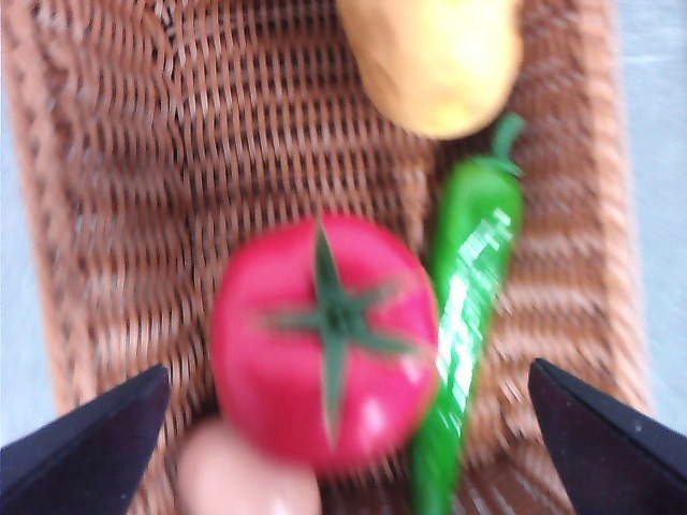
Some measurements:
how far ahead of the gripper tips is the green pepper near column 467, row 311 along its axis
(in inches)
2.7 in

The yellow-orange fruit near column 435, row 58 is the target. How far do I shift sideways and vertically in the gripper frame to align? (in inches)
right: 1.1 in, up: 3.0 in

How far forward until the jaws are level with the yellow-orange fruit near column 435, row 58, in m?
0.075 m

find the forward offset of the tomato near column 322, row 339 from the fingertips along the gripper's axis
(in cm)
2.1 cm

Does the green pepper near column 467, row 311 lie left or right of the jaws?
right

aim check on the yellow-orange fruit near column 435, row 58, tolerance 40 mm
no

